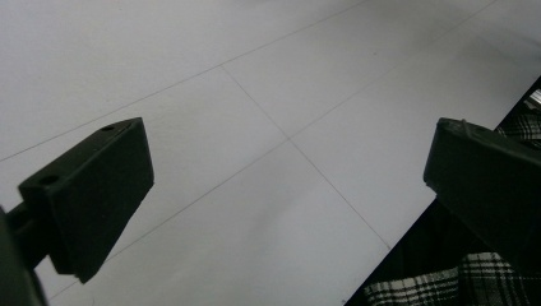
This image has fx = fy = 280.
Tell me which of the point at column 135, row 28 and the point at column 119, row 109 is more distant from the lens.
The point at column 135, row 28.

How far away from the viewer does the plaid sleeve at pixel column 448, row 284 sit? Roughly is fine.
Around 21 centimetres.

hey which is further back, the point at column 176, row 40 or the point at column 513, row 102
The point at column 513, row 102.

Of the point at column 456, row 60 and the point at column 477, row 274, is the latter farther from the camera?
No.

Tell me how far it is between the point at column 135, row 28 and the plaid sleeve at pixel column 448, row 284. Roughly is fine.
Around 34 centimetres.

